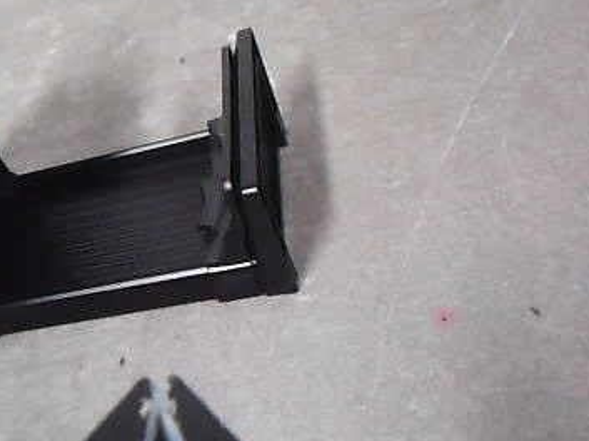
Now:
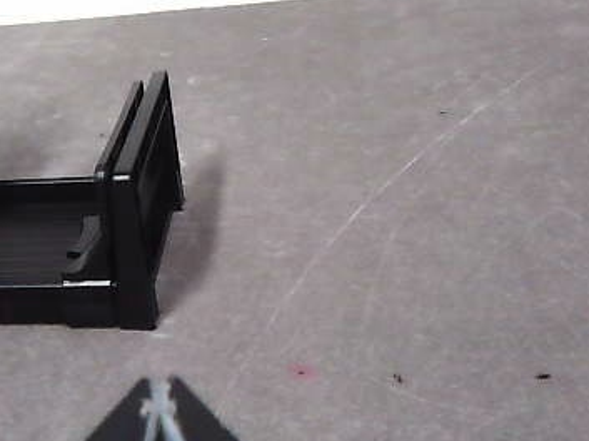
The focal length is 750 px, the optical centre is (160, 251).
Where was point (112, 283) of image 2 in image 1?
[253, 261]
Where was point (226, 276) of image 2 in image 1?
[349, 219]
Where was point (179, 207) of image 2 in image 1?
[284, 143]
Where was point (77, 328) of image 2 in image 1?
[228, 301]
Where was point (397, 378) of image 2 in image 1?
[535, 311]
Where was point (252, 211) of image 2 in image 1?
[357, 133]
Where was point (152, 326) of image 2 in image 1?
[295, 289]
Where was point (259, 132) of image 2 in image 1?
[341, 25]
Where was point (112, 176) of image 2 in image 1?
[240, 191]
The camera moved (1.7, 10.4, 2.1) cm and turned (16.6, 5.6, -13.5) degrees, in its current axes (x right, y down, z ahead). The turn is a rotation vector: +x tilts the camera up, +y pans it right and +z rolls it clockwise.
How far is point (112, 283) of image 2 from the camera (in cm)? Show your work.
In image 1: (253, 261)
Lens distortion: small
Without the rotation = (253, 261) rotated by (-16.6, -5.6, 13.5) degrees = (151, 497)
Shift in y = 497 − 283 = 214 px
Pixels from centre = 497 − 251 = 246 px
Depth = (focal length × move down − pixels from centre × move ahead) ÷ shift = (750 × 10.4 − 246 × 2.1) ÷ 214 = (7800 − 516.6) ÷ 214 = 7283.4 ÷ 214 = 34.0 cm
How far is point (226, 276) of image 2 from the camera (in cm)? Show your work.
In image 1: (349, 219)
Lens distortion: small
Without the rotation = (349, 219) rotated by (-16.6, -5.6, 13.5) degrees = (255, 475)
Shift in y = 475 − 276 = 199 px
Pixels from centre = 475 − 251 = 224 px
Depth = (focal length × move down − pixels from centre × move ahead) ÷ shift = (750 × 10.4 − 224 × 2.1) ÷ 199 = (7800 − 470.4) ÷ 199 = 7329.6 ÷ 199 = 36.8 cm
